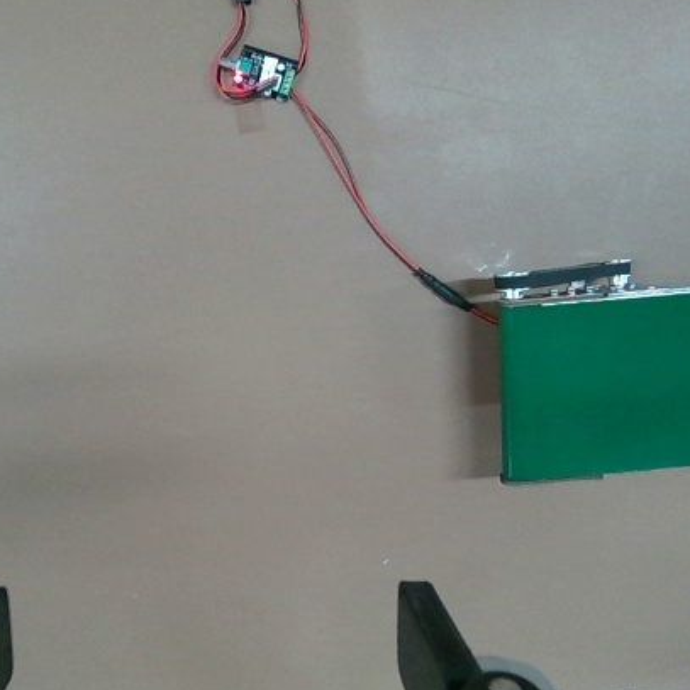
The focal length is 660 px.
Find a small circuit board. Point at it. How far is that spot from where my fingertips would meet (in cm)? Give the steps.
Where the fingertips would meet: pixel (208, 599), depth ≈ 16.4 cm
Small circuit board: pixel (261, 68), depth ≈ 55.3 cm
Ahead = object depth − fingertip depth = 55.3 − 16.4 = 38.9 cm
Right of the fingertips ≈ 2.1 cm
Down from the fingertips ≈ -30.1 cm
Straight-line distance = √(ahead² + right² + down²) = √(38.9² + 2.1² + (-30.1)²) = 49.2 cm
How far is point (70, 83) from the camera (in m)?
0.567
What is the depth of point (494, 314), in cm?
59.4
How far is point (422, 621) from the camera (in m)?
0.129
